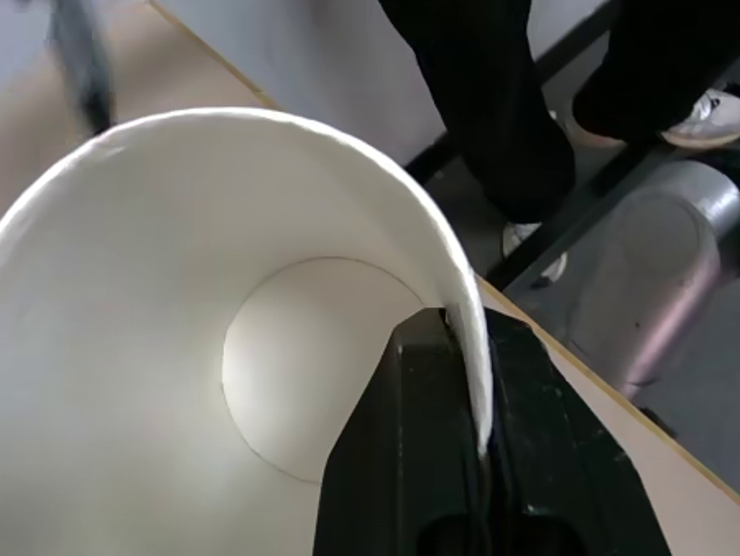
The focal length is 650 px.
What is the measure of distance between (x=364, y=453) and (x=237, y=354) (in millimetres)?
85

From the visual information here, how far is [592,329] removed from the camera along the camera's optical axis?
1.728ft

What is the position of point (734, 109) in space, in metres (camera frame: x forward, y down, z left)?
(0.924, -0.245, -0.529)

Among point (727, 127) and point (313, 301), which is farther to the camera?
point (727, 127)

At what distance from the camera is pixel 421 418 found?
2.56 inches

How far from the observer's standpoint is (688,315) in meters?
0.486

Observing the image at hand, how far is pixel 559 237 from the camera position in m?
0.987

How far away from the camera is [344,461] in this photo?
64 mm

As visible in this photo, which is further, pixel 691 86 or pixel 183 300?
pixel 691 86

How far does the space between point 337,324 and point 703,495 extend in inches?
7.90

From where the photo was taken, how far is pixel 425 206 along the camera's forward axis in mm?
74

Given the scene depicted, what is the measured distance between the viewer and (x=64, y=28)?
0.210 meters

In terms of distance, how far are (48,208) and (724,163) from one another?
0.483m

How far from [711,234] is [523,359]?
0.429 m

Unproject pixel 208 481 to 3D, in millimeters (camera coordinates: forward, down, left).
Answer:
(132, 41, 33)

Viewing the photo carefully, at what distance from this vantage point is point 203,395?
5.51 inches

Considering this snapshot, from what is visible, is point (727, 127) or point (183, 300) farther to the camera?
point (727, 127)

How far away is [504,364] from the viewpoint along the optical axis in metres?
0.072

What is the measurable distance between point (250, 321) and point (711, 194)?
39.7 centimetres

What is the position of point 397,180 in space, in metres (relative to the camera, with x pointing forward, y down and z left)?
(0.075, -0.011, -0.003)

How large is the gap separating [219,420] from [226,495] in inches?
0.67
